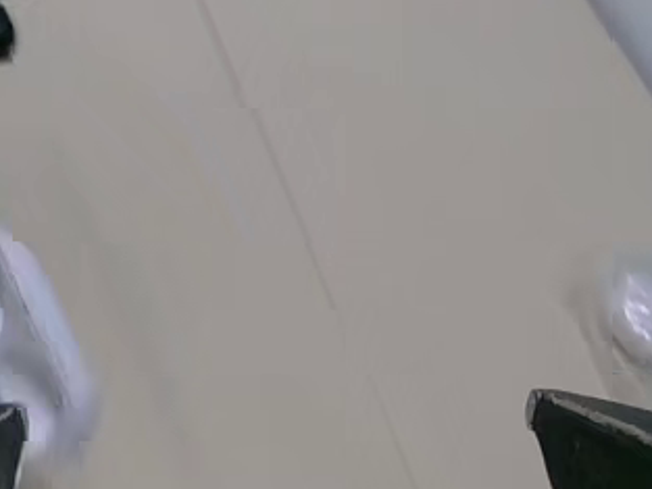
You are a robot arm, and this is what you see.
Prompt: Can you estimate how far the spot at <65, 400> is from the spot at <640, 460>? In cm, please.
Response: Around 11 centimeters, point to point.

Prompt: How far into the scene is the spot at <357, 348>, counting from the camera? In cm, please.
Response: I'd estimate 38 centimeters.

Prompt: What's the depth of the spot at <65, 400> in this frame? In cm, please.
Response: The spot at <65, 400> sits about 15 centimeters away.

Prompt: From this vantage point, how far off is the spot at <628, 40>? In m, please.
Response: 0.71 meters or so.

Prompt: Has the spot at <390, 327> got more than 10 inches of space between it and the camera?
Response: Yes

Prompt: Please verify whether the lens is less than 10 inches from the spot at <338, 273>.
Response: No

